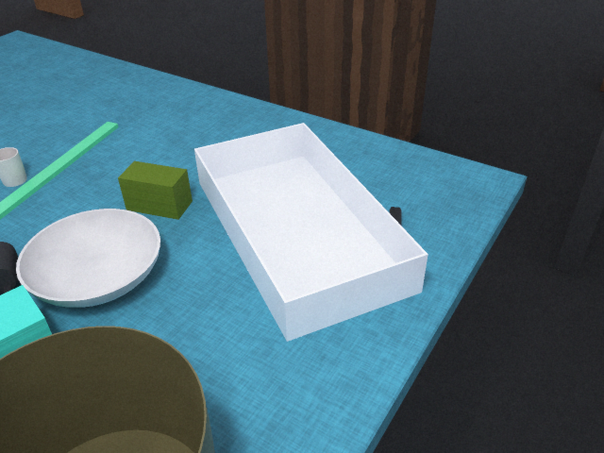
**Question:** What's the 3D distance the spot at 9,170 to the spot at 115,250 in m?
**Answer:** 0.210m

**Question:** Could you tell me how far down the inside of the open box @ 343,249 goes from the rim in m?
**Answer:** 0.049m

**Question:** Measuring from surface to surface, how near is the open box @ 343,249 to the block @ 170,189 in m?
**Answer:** 0.019m

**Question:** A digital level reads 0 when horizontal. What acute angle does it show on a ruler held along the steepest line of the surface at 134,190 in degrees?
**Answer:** 90°

